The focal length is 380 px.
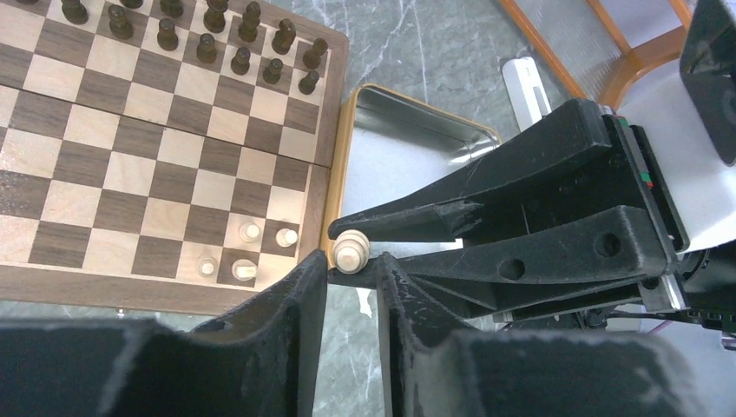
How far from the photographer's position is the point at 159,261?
0.942 ft

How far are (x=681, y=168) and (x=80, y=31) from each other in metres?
0.379

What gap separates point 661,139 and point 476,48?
0.417 m

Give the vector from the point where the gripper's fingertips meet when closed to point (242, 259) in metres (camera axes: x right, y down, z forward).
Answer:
(-0.097, 0.023, 0.161)

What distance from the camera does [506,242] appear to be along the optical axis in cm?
14.2

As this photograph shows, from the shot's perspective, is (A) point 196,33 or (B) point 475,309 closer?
(B) point 475,309

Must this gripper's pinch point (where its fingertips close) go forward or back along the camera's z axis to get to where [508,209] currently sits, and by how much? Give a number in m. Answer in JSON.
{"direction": "forward", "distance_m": 0.023}

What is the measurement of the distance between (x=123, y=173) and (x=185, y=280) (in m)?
0.094

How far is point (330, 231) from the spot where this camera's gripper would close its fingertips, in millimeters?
33

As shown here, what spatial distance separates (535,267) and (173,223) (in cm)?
26.7

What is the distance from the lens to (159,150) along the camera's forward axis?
0.295 meters

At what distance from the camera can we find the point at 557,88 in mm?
557

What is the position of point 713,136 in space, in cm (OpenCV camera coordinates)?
(10.9, -2.3, 11.7)

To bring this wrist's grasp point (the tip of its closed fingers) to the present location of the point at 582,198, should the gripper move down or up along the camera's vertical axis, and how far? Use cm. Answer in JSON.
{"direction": "up", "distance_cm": 2.2}

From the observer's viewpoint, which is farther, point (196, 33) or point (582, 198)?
point (196, 33)

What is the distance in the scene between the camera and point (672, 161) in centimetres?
12.7

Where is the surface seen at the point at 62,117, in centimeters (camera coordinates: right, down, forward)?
(-22.2, -6.8, 27.0)

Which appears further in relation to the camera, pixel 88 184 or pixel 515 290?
pixel 88 184

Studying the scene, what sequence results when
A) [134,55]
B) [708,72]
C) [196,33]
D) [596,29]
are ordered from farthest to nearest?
[596,29] > [196,33] > [134,55] > [708,72]

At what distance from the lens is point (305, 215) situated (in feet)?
1.122

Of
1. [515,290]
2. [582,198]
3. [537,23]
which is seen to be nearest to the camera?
[582,198]

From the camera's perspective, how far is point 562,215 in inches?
5.90

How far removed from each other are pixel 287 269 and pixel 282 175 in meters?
0.084

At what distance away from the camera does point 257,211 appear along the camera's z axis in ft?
1.063

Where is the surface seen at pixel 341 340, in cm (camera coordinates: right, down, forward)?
(-2.5, 12.7, 37.0)

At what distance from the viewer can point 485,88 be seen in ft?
1.630

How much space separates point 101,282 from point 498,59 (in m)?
0.518
